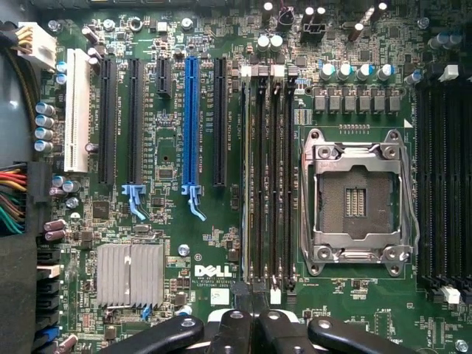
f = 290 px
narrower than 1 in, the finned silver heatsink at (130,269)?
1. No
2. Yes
1. No

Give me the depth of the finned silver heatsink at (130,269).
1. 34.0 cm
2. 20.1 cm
2. 20.1 cm

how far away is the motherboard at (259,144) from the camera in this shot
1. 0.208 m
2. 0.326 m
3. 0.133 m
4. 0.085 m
1. 0.208 m

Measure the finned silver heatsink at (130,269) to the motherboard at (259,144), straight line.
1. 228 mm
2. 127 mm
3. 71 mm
2. 127 mm

